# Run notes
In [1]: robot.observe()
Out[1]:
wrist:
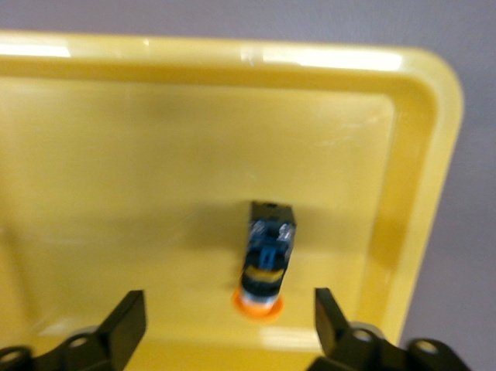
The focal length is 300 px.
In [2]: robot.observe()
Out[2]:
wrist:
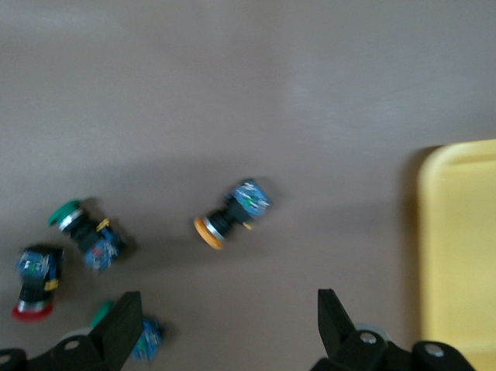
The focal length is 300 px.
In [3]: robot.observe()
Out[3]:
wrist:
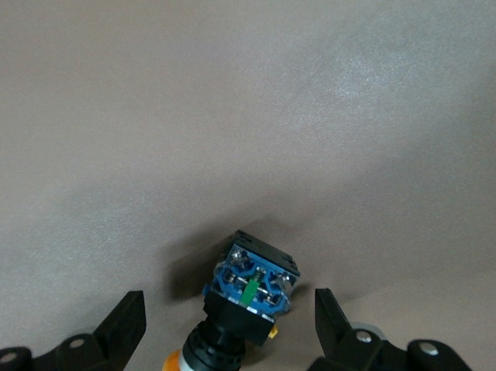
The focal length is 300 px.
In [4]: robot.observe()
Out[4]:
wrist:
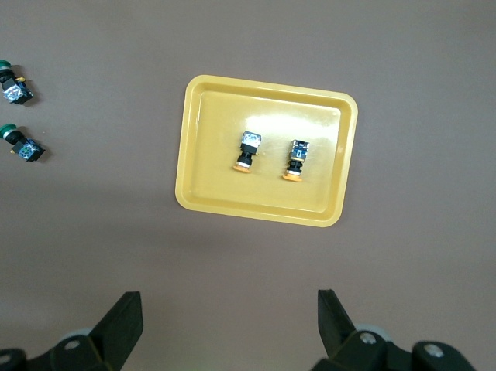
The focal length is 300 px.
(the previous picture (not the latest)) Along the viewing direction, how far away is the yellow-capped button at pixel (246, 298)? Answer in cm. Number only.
13.4
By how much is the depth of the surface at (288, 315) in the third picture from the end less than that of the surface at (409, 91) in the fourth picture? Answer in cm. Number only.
24.1
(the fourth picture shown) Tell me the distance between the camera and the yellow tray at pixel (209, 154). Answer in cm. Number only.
61.3
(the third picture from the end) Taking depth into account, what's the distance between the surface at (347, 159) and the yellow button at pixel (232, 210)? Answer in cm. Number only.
13.5
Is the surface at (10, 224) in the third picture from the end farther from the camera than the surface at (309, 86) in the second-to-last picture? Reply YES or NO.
YES
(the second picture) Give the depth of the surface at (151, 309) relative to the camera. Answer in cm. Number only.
35.6
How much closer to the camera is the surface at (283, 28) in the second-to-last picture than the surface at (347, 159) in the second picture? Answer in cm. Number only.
17.4
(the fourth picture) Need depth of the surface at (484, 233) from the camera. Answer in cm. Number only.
61.6
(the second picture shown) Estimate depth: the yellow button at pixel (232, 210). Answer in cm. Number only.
30.8
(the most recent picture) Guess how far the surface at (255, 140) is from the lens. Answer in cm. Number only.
57.7
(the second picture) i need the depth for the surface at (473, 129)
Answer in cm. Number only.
31.1
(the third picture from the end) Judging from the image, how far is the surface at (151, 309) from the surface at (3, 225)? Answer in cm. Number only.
20.0
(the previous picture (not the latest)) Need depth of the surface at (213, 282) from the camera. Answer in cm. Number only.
14.1
